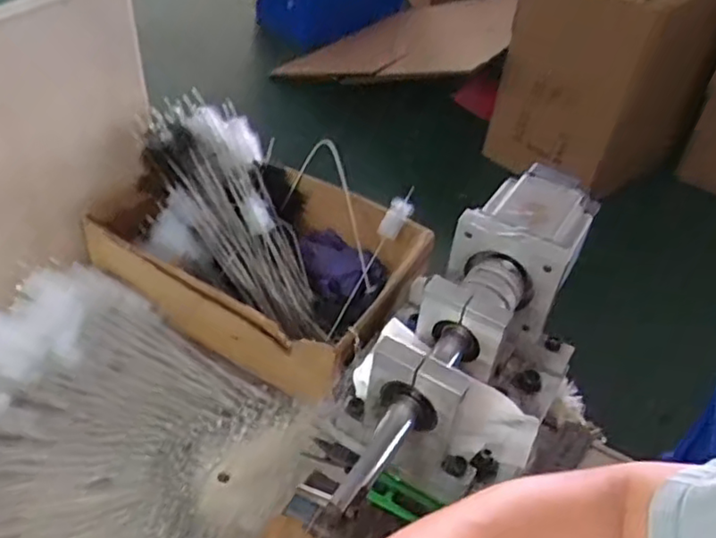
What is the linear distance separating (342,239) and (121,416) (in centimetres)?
27.7

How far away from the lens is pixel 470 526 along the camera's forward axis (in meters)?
0.302

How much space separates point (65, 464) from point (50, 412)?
0.148 feet

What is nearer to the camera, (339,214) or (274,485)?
(274,485)

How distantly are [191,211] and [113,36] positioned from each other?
0.165 meters

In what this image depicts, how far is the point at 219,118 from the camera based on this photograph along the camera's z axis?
661 millimetres

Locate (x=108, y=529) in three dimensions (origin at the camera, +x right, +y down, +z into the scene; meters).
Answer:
(-0.178, 0.185, 0.466)

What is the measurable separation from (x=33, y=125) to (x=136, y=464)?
0.297 m

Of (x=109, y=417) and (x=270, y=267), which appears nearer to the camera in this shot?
(x=109, y=417)

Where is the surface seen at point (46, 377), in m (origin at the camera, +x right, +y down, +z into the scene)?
(-0.248, 0.087, 0.522)

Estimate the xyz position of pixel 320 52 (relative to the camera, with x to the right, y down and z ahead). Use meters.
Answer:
(-0.143, -0.818, 2.471)

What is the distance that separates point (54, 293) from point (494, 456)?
15.08 inches

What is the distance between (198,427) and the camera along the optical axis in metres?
0.536

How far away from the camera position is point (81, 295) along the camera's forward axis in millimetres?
565

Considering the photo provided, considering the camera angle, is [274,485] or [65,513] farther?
[274,485]

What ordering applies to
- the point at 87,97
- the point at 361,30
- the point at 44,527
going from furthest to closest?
the point at 361,30, the point at 87,97, the point at 44,527

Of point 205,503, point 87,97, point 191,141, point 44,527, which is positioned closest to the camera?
point 44,527

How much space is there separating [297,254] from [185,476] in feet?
0.758

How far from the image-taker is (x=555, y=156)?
2068 millimetres

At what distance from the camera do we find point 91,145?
23.61 inches

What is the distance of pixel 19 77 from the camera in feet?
1.758

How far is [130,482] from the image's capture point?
1.631ft

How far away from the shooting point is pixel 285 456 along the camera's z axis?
543 mm
